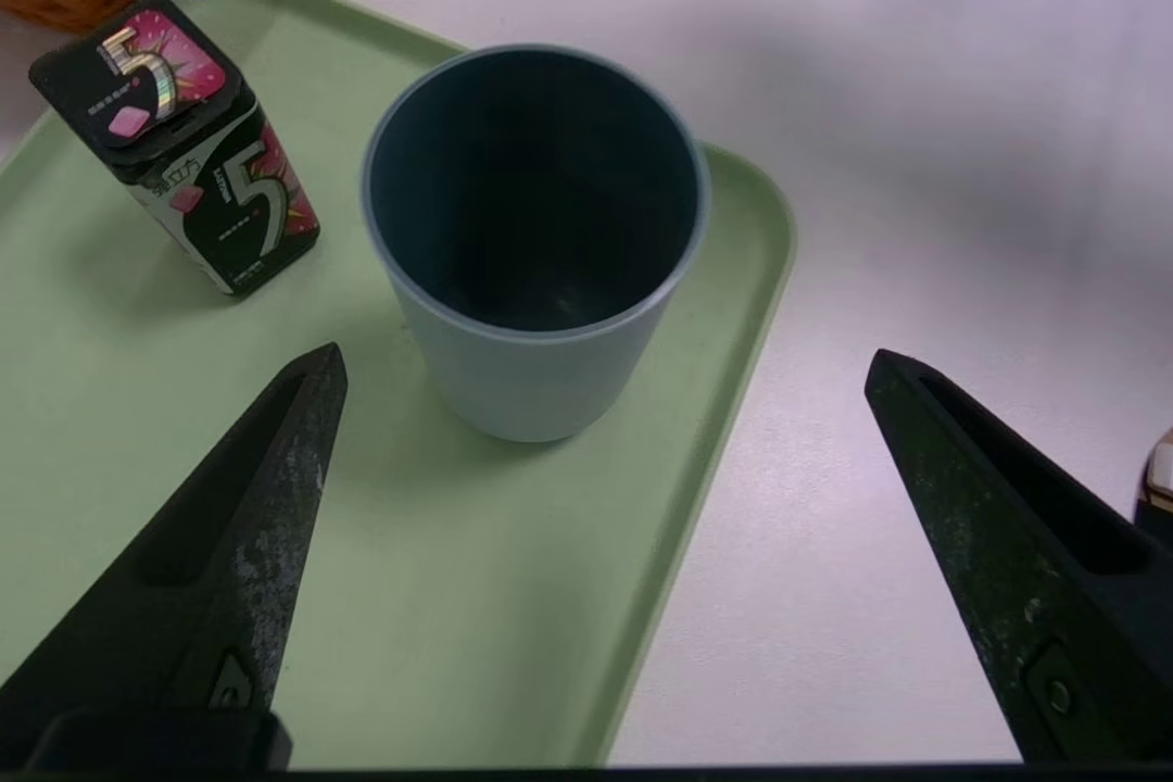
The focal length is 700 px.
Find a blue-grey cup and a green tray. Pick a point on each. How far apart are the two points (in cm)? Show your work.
Blue-grey cup: at (533, 239), depth ≈ 21.9 cm
Green tray: at (24, 433), depth ≈ 22.7 cm
Gap in the image plane ≈ 17.8 cm
Depth gap = 22.7 - 21.9 = 0.8 cm
Total distance = sqrt(gap in the image plane^2 + depth gap^2) = sqrt(17.8^2 + 0.8^2) = 17.8 cm
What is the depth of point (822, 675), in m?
0.218
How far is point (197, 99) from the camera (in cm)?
17.6
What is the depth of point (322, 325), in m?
0.244
